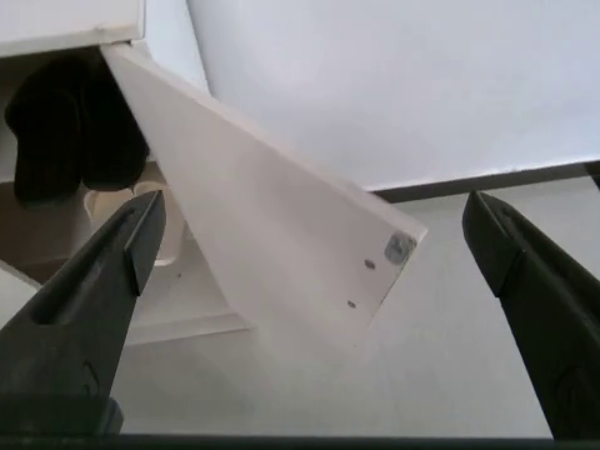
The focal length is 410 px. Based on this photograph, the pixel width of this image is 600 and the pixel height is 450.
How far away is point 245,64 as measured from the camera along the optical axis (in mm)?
712

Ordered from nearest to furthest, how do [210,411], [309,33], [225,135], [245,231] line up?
[225,135]
[245,231]
[309,33]
[210,411]

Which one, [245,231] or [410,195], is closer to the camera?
[245,231]

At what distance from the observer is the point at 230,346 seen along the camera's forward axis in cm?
103.4

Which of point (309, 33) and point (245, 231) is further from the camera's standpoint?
point (309, 33)

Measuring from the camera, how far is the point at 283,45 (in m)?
0.692

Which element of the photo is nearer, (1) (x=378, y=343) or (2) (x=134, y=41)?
(2) (x=134, y=41)

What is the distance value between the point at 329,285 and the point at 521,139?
2.868 feet

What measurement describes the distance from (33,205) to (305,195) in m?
0.394

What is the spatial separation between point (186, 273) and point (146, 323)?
140 millimetres

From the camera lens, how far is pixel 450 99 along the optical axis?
859 mm

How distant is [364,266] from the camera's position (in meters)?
0.297

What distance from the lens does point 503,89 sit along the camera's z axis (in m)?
0.864

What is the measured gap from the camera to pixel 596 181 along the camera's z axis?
1237 millimetres

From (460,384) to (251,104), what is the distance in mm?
803

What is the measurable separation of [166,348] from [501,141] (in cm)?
98.6

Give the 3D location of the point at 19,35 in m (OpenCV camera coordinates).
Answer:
(-0.194, -0.131, 0.275)

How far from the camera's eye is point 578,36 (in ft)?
2.545

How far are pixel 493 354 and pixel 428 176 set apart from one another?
475mm

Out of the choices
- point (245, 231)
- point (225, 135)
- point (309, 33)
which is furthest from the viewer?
point (309, 33)

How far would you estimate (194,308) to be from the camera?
922 millimetres

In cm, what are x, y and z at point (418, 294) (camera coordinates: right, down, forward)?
(30.5, 18.1, 107.7)

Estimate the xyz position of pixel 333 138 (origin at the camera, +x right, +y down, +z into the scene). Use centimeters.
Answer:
(7.1, -19.4, 91.4)
